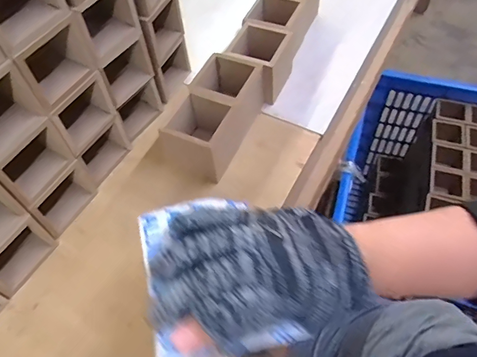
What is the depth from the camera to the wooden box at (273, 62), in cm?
48.3
